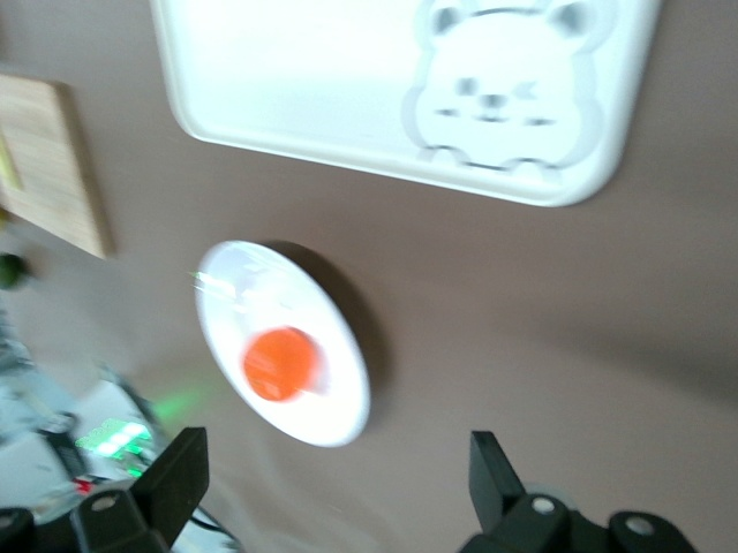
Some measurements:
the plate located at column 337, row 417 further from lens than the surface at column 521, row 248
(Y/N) Y
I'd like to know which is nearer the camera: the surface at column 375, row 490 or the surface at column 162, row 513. the surface at column 162, row 513
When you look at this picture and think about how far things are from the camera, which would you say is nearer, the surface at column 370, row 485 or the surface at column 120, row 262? the surface at column 370, row 485
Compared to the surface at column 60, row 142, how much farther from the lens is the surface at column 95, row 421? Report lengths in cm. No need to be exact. about 21 cm
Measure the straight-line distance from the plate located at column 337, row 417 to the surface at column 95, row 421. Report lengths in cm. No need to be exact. about 60 cm
